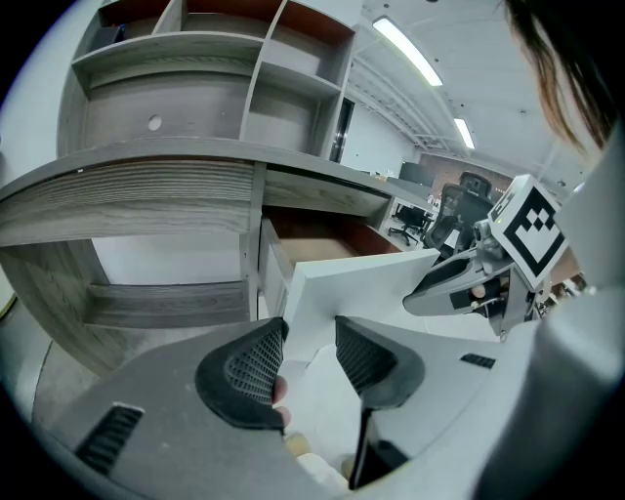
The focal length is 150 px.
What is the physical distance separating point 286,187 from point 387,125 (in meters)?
4.793

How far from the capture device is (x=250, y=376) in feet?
0.216

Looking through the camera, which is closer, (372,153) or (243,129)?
(243,129)

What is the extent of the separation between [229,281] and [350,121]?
3952 millimetres

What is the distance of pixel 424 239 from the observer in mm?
1254

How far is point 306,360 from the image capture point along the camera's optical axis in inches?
19.86

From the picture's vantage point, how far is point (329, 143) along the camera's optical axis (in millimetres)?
402

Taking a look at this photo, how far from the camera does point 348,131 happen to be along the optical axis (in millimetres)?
2827

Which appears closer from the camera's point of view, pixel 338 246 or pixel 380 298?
pixel 380 298

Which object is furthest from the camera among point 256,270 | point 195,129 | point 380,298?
point 195,129

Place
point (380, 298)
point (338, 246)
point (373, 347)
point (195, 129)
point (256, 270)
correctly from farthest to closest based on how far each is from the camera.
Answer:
point (195, 129)
point (338, 246)
point (256, 270)
point (380, 298)
point (373, 347)

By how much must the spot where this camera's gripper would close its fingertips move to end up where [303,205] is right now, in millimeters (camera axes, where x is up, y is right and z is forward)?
(110, -19, 77)

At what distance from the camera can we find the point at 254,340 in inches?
2.88

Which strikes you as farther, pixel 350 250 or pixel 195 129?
pixel 195 129

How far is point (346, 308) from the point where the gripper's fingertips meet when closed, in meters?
0.021

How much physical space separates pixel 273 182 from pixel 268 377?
0.560ft

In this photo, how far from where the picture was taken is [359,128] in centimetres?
286.5

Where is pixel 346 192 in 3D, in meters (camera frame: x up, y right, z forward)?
(0.075, 0.046, 0.188)

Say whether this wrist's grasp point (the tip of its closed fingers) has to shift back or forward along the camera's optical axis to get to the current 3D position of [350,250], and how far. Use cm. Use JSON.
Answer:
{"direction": "forward", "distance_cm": 14.6}

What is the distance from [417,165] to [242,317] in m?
2.781

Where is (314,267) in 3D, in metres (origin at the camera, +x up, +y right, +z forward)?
(-0.012, 0.002, 0.094)

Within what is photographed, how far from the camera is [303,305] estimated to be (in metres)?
0.096

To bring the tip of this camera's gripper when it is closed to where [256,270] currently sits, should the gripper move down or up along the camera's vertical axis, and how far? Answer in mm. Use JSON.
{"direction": "up", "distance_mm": 26}

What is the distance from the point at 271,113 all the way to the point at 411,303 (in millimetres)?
600

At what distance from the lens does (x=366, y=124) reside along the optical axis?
2857mm

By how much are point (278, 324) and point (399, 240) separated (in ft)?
9.261

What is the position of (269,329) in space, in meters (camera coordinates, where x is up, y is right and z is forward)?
(-0.054, -0.029, 0.090)
